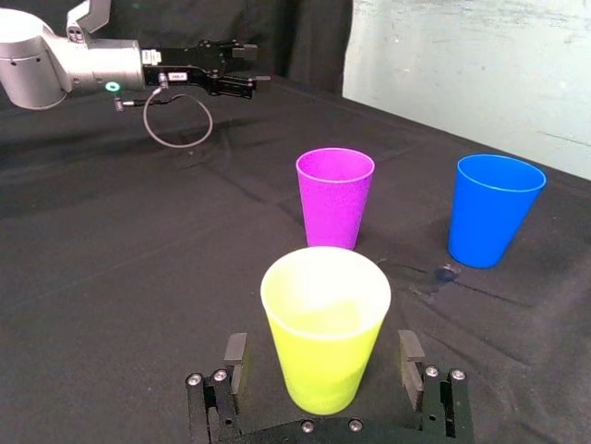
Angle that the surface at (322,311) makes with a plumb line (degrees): 15
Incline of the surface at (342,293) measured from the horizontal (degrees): 79
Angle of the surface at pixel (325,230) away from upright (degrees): 10
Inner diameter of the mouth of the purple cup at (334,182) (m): 0.060
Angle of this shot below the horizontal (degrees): 35
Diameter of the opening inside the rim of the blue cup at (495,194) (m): 0.059
